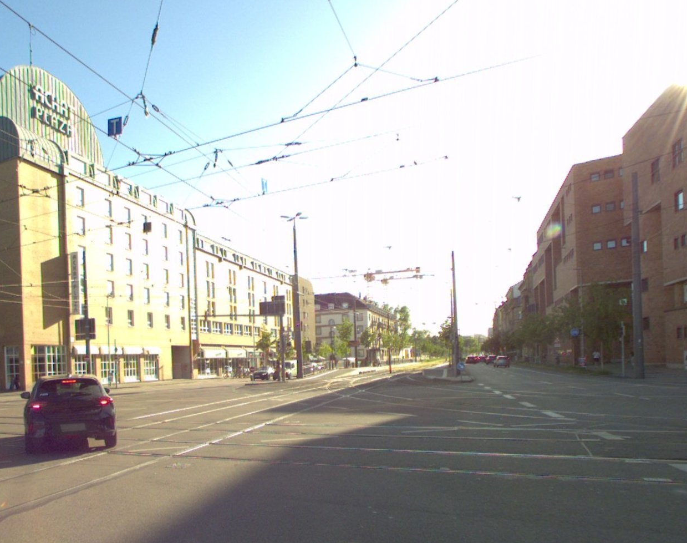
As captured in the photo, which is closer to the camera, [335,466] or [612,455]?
[335,466]

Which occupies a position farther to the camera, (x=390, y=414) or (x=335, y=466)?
(x=390, y=414)

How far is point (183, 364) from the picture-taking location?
6722cm

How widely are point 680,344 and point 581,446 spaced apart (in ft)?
140

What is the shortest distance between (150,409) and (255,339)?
62756 mm

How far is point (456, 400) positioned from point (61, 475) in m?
13.9

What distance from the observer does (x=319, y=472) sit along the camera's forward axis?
21.9 ft

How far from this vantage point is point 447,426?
11.5 meters

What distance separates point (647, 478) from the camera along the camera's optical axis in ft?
22.0

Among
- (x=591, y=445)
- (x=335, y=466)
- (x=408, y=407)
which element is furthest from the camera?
(x=408, y=407)

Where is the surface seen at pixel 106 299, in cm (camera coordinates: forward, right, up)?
(5086, -2396, -240)

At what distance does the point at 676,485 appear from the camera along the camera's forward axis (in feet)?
20.7

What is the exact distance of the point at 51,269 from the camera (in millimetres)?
43749

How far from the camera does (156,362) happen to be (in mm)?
59133

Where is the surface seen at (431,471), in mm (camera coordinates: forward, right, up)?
(6959, 1079, -2527)

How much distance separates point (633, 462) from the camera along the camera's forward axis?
774cm

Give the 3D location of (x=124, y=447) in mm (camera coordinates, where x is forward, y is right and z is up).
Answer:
(8421, -3786, -2952)

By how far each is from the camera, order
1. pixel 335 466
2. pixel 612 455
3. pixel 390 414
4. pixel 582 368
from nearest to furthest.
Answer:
pixel 335 466
pixel 612 455
pixel 390 414
pixel 582 368

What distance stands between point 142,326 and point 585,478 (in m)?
56.2

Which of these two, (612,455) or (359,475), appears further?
(612,455)

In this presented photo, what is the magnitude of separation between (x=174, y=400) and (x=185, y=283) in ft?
166

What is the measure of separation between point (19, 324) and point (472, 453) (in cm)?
4251

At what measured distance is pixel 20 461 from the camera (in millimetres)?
7161
